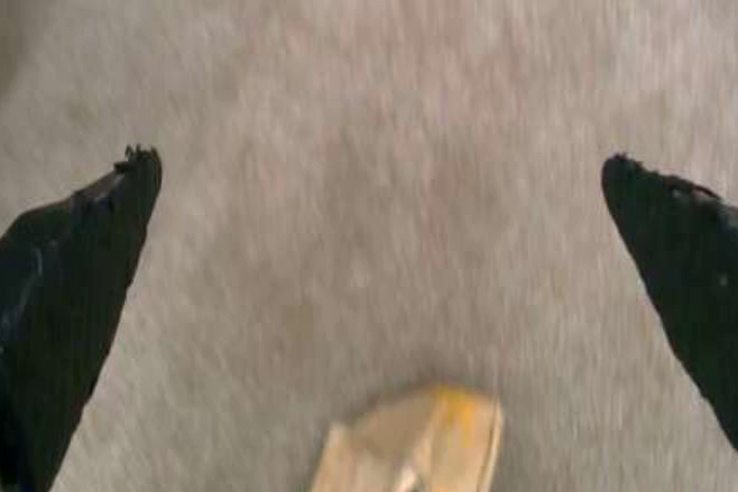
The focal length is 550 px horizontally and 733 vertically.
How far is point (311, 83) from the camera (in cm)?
36.9
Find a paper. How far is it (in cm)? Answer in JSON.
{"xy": [414, 463], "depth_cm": 24.7}
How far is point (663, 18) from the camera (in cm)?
37.5
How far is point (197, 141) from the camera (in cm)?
35.9
